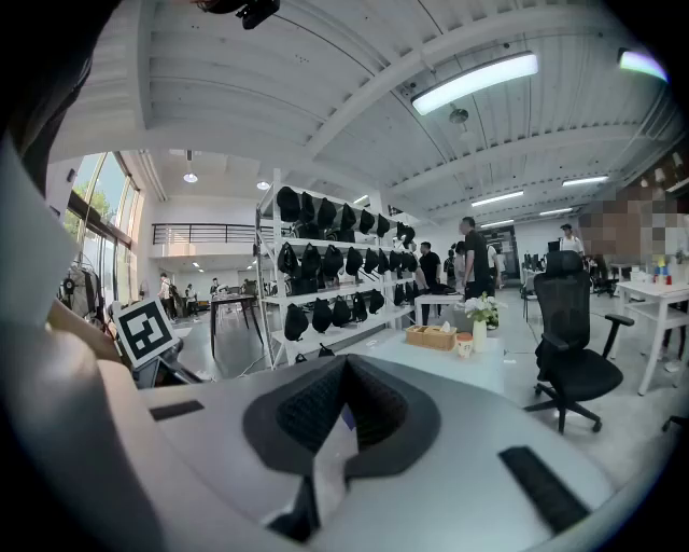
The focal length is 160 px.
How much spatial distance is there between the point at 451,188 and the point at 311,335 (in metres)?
4.061

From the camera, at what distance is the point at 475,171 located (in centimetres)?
236.4

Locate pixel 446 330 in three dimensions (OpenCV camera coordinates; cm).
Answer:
(59.5, 32.8, 86.4)

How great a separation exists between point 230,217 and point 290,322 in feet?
18.708

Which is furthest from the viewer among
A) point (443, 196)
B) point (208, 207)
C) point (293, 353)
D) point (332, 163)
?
point (208, 207)

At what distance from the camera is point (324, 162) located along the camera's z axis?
2020 mm

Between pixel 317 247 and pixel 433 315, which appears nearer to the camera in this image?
pixel 317 247

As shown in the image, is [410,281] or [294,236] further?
[410,281]

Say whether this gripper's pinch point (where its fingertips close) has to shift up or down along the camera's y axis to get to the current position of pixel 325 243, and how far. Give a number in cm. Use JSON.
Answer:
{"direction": "up", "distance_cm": 32.2}

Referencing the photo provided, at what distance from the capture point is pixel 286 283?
4.186 feet

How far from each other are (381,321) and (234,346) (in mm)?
2375

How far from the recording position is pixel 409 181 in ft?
9.217

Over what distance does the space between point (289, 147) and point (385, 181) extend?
1985 millimetres

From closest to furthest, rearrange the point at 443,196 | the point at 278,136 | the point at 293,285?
the point at 293,285
the point at 278,136
the point at 443,196

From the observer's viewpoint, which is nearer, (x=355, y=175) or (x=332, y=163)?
(x=332, y=163)

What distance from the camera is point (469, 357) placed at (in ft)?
2.215

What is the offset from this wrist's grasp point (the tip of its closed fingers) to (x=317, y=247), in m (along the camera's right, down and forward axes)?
(-0.238, -0.284, 1.187)

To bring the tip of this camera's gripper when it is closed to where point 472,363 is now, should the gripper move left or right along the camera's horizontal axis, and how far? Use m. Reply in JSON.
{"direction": "right", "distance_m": 0.612}

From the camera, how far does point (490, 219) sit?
13.731 ft

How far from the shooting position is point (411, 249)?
7.963 feet

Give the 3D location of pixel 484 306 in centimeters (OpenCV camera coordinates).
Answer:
(65.7, 14.7, 63.3)

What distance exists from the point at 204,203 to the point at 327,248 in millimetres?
5705

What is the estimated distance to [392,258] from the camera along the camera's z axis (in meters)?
1.906

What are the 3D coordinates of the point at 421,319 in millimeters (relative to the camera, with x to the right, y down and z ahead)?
(1024, 605, 2091)

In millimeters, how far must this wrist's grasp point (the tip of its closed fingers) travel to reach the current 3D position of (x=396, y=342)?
1092

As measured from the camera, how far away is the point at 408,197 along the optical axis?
3.610 metres

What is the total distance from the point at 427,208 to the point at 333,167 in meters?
3.374
